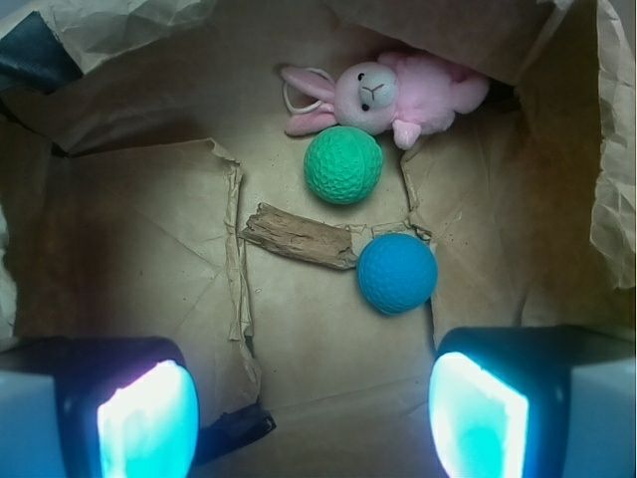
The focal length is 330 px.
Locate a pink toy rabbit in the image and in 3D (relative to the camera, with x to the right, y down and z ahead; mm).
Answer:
(383, 92), at (39, -73, 155)

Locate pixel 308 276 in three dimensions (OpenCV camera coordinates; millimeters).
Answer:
(3, 18, 182)

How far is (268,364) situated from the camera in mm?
175

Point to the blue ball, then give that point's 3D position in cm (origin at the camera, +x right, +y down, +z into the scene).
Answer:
(396, 274), at (4.5, 1.4, 15.6)

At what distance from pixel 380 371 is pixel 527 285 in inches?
3.96

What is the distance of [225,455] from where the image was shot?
6.59 inches

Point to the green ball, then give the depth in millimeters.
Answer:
(343,165), 153 millimeters

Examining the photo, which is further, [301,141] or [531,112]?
[301,141]

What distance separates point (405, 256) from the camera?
158 mm

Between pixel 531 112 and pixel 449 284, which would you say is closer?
pixel 531 112

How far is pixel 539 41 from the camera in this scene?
11.0cm

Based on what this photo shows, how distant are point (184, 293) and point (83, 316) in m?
0.06

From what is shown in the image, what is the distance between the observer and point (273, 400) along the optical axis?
17.4cm

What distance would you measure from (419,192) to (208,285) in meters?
0.13

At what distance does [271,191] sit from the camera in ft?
0.61

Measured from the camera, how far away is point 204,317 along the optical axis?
0.17 metres

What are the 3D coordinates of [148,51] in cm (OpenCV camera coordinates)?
(-7.0, -8.8, 14.3)

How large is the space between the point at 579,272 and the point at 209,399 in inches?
7.80

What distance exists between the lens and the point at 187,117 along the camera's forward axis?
0.584 ft
